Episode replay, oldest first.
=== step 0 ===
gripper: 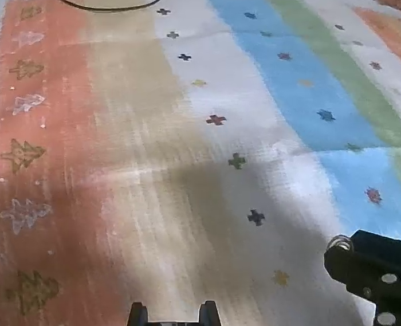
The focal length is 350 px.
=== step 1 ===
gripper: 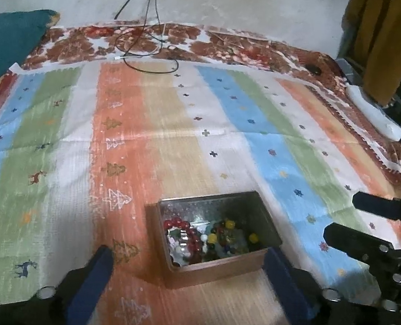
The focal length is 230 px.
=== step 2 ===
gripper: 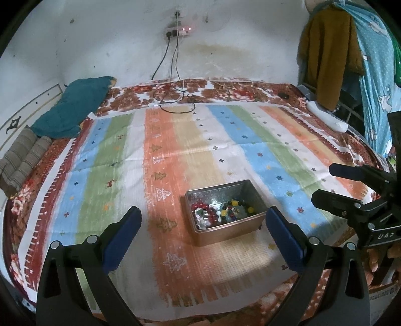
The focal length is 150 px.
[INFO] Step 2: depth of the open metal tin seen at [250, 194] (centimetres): 32
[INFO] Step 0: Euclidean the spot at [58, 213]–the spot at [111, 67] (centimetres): 19
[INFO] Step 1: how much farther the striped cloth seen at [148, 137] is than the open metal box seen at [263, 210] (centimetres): 14
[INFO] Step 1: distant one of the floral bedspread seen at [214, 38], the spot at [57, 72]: floral bedspread seen at [214, 38]
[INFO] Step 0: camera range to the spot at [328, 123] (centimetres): 39
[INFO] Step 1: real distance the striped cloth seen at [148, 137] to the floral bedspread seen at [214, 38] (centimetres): 76
